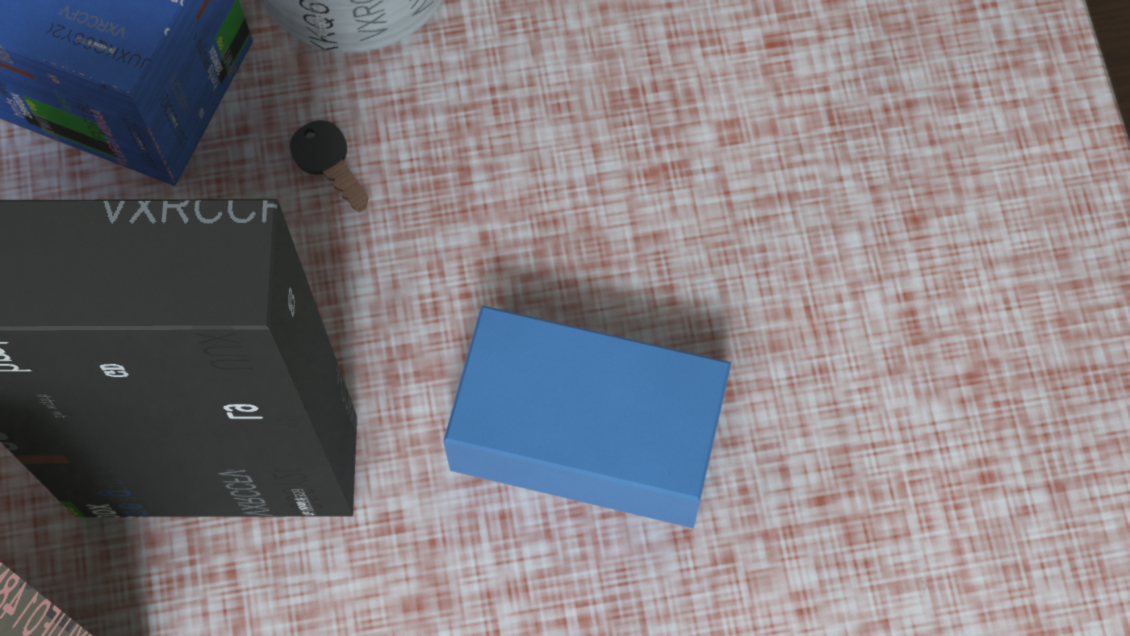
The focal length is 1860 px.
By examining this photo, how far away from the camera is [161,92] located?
640 millimetres

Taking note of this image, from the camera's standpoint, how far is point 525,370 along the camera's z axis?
61.9 cm

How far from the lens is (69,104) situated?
0.65m

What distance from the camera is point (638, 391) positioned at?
61.6 cm

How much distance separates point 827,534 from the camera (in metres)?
0.64

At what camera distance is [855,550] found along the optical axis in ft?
2.08

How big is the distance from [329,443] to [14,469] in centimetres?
13.6

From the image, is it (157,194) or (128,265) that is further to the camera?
(157,194)

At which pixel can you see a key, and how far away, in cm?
[328,159], 68.4 cm

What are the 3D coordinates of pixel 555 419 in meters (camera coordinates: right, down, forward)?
(-0.003, 0.033, 0.613)

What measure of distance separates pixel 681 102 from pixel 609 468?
0.16m

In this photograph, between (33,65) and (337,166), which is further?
(337,166)

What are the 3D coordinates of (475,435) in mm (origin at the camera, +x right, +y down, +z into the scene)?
(-30, 39, 611)

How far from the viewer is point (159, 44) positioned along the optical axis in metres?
0.62

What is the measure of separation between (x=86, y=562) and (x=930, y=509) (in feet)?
0.95

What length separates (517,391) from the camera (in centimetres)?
61.6

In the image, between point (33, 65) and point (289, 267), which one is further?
point (33, 65)

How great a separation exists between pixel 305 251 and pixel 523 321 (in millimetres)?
98
